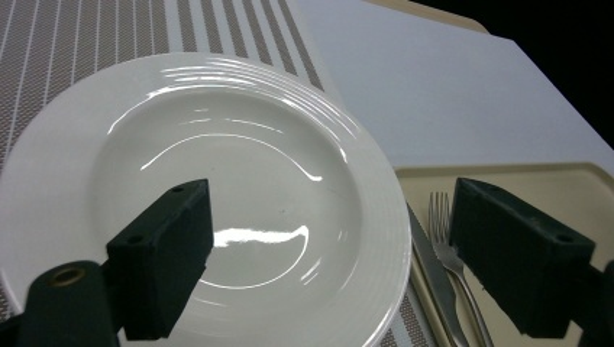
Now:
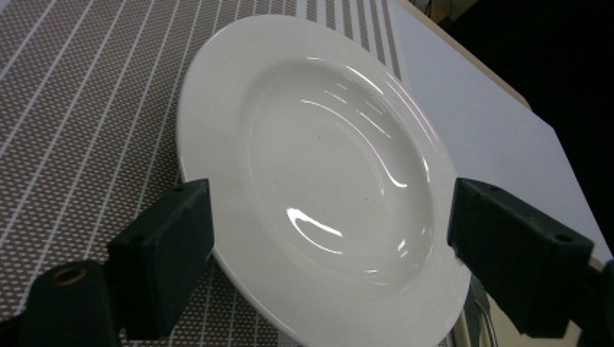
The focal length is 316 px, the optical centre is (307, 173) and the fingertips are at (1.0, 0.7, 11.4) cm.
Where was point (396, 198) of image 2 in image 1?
[319, 196]
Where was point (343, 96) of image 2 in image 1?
[231, 115]
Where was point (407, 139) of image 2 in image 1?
[315, 131]
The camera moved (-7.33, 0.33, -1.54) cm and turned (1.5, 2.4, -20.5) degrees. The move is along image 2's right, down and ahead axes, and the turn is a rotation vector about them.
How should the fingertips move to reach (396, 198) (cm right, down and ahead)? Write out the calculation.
Match in image 1: (319, 196)
Lens distortion: small
With the camera's turn undone = (319, 196) rotated by (-1.5, -2.4, 20.5) degrees = (296, 205)
Parallax in x = 296 - 396 = -100 px
Pixels from centre = 296 - 307 = -11 px
Depth = (focal length * move right - pixels from centre * move ahead) / parallax = (316 * (-7.33) - (-11) * (-1.54)) / (-100) = (-2316.28 - 16.94) / (-100) = -2333.22 / (-100) = 23.3 cm
Right of the camera = (x - centre x) * depth / focal length = (396 - 307) * 23.3 / 316 = 6.6 cm
Down from the camera = (y - centre y) * depth / focal length = (198 - 173) * 23.3 / 316 = 1.8 cm
Offset = (right, down, depth) - fingertips = (6.6, 1.8, 23.3) - (1.0, 0.7, 11.4) = (5.6, 1.1, 11.9) cm
Between the fingers? no
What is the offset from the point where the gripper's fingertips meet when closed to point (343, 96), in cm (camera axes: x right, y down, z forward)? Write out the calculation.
Match in image 1: (231, 115)
Lens distortion: small
With the camera's turn undone = (231, 115) rotated by (-1.5, -2.4, 20.5) degrees = (241, 98)
Parallax in x = 241 - 343 = -102 px
Pixels from centre = 241 - 307 = -66 px
Depth = (focal length * move right - pixels from centre * move ahead) / parallax = (316 * (-7.33) - (-66) * (-1.54)) / (-102) = (-2316.28 - 101.64) / (-102) = -2417.92 / (-102) = 23.7 cm
Right of the camera ~ 2.8 cm
Down from the camera ~ -5.9 cm
Offset = (right, down, depth) - fingertips = (2.8, -5.9, 23.7) - (1.0, 0.7, 11.4) = (1.8, -6.6, 12.3) cm
Between the fingers? no
